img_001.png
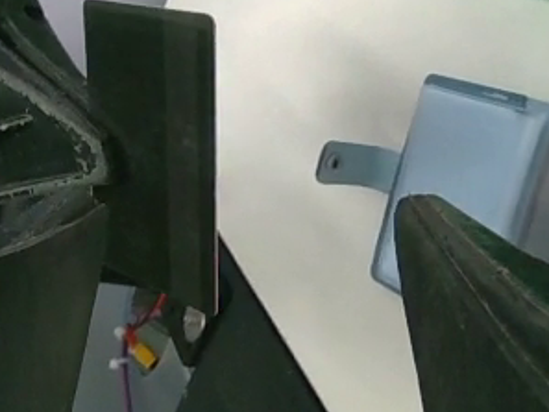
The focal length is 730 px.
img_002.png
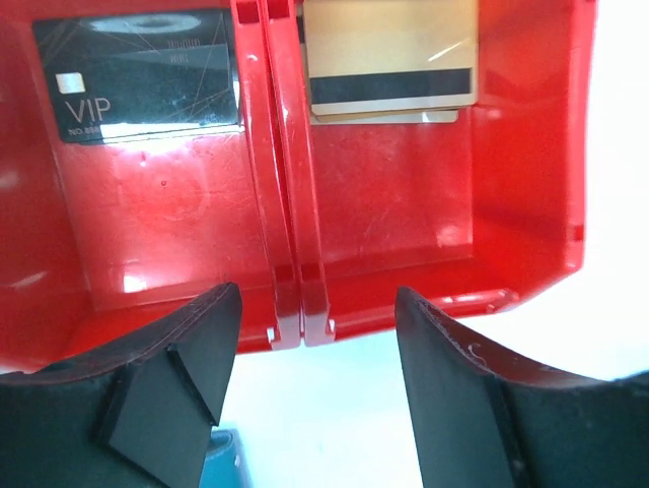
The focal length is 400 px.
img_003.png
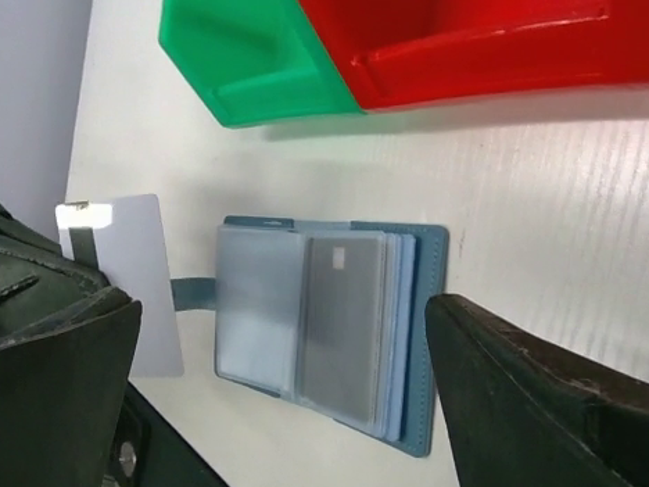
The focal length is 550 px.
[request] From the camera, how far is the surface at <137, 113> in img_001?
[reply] 204 mm
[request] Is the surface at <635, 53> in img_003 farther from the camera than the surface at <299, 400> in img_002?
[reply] no
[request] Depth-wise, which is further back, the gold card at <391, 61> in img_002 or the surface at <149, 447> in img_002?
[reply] the gold card at <391, 61> in img_002
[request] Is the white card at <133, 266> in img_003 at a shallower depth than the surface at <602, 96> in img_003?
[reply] no
